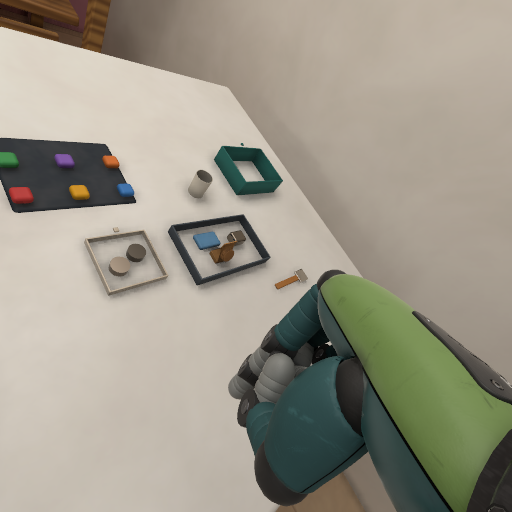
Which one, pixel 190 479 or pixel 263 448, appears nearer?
pixel 263 448

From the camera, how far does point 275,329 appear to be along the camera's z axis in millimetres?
157

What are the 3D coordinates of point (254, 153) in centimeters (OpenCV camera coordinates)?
(-0.5, -33.6, 97.5)

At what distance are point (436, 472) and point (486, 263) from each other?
103.6cm

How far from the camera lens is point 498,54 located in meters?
0.767

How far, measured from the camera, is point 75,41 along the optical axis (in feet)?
6.794

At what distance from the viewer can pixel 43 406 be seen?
385 mm

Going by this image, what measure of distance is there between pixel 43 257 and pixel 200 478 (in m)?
0.420

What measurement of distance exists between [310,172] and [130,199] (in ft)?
2.555

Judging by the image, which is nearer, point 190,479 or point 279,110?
point 190,479

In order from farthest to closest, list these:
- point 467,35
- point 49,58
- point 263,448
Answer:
point 467,35 → point 49,58 → point 263,448

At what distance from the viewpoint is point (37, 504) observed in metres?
0.338

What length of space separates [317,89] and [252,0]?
50.2 centimetres

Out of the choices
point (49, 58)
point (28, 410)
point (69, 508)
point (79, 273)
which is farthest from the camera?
point (49, 58)

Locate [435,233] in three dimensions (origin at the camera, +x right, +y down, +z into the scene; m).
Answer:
(0.572, -0.072, 0.947)

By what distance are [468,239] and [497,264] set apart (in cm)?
10.1

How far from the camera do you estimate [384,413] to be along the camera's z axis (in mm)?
74

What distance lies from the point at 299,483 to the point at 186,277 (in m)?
0.540

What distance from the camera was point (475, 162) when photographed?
33.20 inches

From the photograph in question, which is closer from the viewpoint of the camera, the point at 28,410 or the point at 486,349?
the point at 28,410

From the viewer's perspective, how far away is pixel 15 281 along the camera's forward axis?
443 millimetres

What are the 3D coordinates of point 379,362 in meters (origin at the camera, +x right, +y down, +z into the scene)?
(0.035, 0.030, 0.084)

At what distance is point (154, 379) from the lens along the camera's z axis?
0.475m
